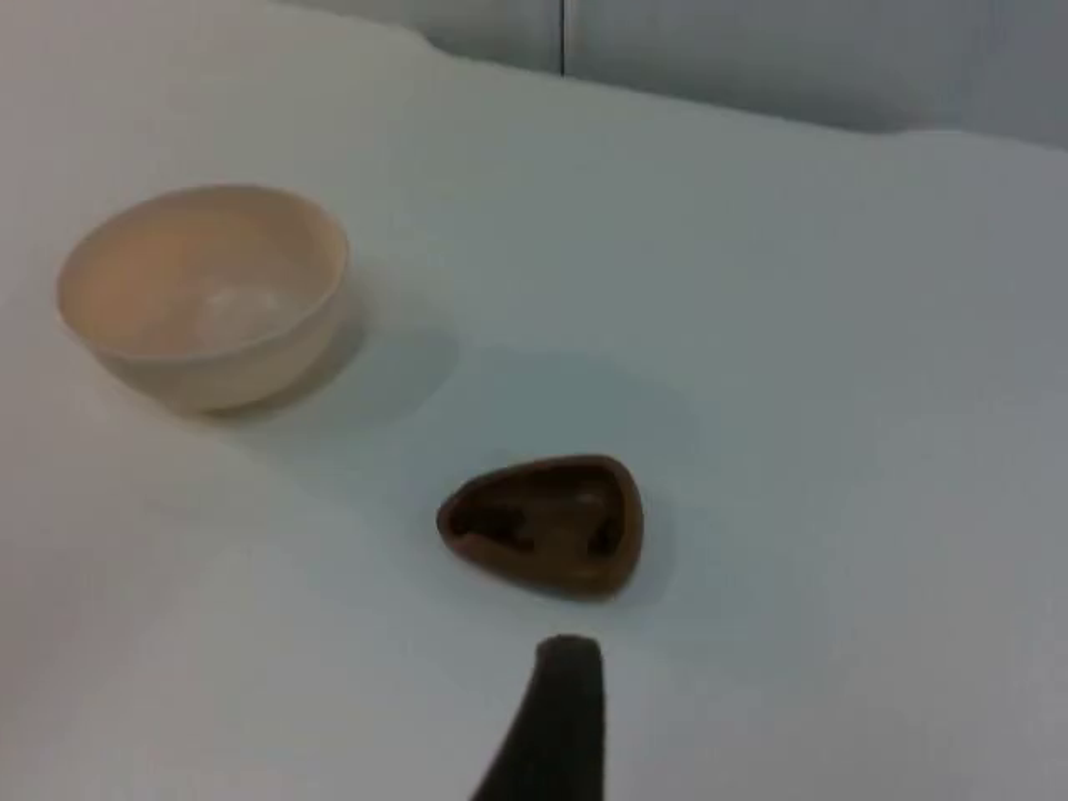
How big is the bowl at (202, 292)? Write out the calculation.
True span ≈ 14.1 cm
Opposite edges: (57, 298), (337, 298)
Span in pixels = 337 − 57 = 280 px
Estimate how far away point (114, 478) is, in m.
0.52
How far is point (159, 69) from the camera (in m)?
0.81
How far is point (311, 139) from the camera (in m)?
0.73
